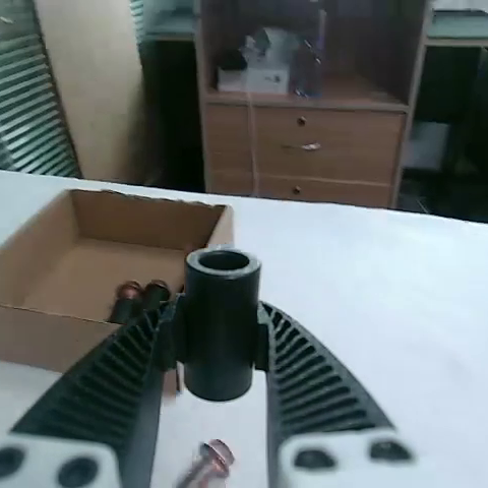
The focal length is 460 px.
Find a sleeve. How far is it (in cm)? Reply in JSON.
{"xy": [223, 347], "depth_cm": 12.7}
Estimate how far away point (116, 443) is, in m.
0.081
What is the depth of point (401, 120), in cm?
155.9
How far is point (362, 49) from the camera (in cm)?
173.6
